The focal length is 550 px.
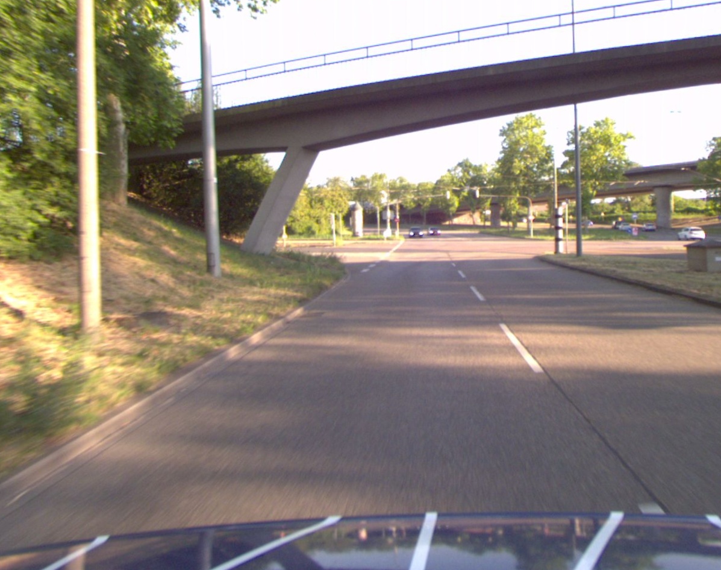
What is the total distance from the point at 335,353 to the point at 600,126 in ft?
248

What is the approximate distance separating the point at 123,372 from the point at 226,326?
9.70ft

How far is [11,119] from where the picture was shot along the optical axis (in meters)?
8.72

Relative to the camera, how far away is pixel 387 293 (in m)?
14.9

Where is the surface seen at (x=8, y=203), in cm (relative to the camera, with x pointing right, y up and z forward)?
(-508, 123, 881)

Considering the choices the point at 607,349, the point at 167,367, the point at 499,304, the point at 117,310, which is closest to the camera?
the point at 167,367

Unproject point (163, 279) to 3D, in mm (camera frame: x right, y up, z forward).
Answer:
(-4018, 159, 12271)

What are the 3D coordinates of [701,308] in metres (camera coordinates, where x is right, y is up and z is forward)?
(6.45, -0.45, 9.59)

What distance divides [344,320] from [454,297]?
4123 mm

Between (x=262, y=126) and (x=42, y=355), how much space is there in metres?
14.7

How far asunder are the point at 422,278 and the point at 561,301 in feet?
21.5

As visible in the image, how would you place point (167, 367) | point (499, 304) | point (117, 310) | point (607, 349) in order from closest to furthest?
point (167, 367)
point (607, 349)
point (117, 310)
point (499, 304)

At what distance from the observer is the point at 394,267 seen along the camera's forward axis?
82.2 feet

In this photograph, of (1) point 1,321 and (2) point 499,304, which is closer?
(1) point 1,321

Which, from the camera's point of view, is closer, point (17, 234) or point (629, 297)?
point (17, 234)

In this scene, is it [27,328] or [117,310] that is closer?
[27,328]

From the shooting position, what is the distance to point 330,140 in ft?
62.8

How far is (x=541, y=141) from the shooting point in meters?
70.4

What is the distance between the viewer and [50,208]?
458 inches

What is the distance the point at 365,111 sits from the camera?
60.6 feet

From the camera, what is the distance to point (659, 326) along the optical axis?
8741mm

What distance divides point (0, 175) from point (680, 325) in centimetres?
1065

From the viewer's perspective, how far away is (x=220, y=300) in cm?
1226
